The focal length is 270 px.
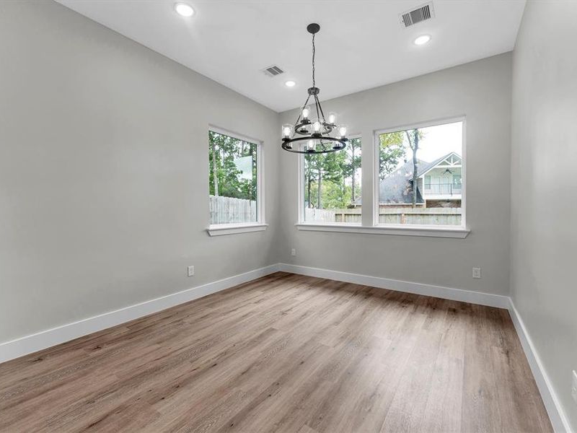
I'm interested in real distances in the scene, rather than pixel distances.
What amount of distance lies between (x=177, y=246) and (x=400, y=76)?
12.0 feet

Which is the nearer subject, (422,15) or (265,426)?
(265,426)

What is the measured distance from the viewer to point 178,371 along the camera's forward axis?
2024 mm

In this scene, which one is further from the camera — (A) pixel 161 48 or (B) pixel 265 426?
(A) pixel 161 48

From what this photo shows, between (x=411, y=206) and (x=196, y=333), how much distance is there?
10.3 feet

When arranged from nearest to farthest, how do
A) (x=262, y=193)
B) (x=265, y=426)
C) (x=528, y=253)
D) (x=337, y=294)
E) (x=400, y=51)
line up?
(x=265, y=426) → (x=528, y=253) → (x=400, y=51) → (x=337, y=294) → (x=262, y=193)

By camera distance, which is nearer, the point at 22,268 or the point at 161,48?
the point at 22,268

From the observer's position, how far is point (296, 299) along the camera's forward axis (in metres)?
3.54

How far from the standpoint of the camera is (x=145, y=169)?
10.0ft

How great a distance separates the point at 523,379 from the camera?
5.98ft

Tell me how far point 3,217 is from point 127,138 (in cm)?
123

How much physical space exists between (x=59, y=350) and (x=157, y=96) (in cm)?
268

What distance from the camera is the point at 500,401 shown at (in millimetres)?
1632

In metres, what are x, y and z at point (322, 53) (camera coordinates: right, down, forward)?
(0.39, -1.87, 3.11)

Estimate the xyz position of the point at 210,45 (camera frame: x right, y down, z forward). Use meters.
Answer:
(-0.85, -1.88, 3.00)

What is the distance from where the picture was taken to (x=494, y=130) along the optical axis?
3.12 meters

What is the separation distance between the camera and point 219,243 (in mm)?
3922

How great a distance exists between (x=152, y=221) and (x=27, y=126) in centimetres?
130

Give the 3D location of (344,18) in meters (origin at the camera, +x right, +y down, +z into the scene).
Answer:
(0.53, -1.87, 2.54)

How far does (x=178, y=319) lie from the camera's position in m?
2.95

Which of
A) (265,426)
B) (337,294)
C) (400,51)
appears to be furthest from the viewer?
(337,294)

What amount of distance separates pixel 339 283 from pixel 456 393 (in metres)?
2.55

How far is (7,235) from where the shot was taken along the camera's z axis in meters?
2.19
